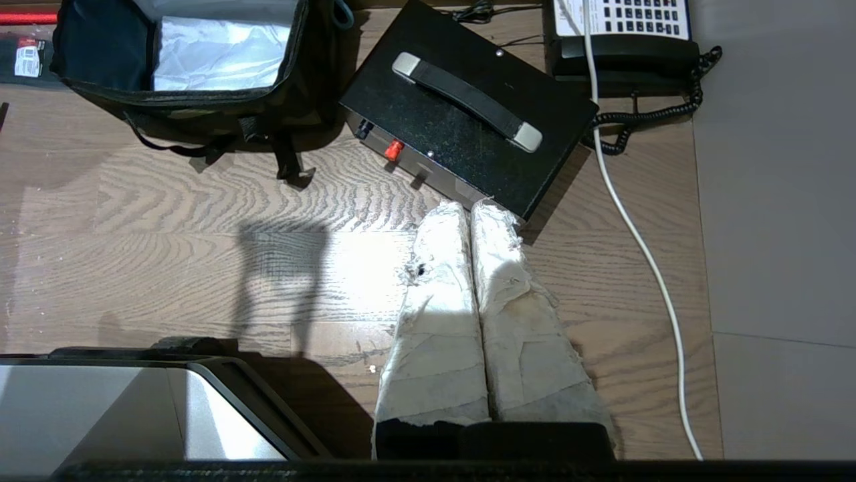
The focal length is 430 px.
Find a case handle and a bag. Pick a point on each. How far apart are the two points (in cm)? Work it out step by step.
Case handle: pixel (423, 74), depth: about 50.7 cm
Bag: pixel (245, 119), depth: about 54.1 cm
Difference in the image plane: about 22.9 cm
Depth difference = 54.1 - 50.7 = 3.4 cm
Straight-line distance = sqrt(difference in the image plane^2 + depth difference^2) = sqrt(22.9^2 + 3.4^2) = 23.2 cm
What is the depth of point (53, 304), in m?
0.646
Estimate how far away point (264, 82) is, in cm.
67.4
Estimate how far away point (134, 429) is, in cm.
36.6
